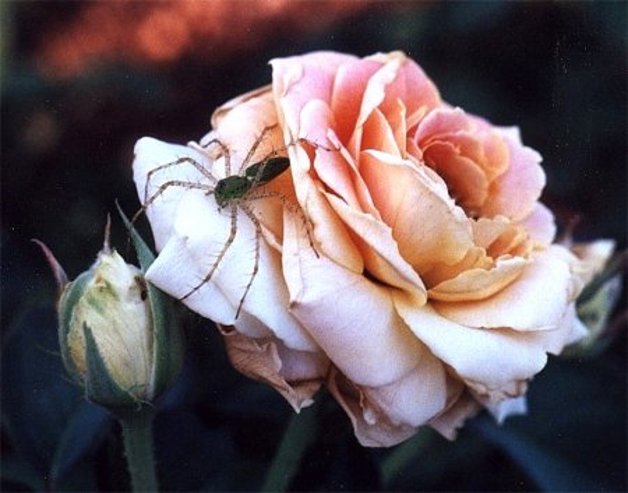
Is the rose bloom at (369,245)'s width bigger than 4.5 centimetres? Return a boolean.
True
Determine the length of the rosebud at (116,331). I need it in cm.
Roughly 3.2 centimetres.
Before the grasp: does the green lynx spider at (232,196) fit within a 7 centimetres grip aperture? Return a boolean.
True
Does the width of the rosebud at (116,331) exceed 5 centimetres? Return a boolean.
False
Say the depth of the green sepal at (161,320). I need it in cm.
Roughly 27.2 centimetres.
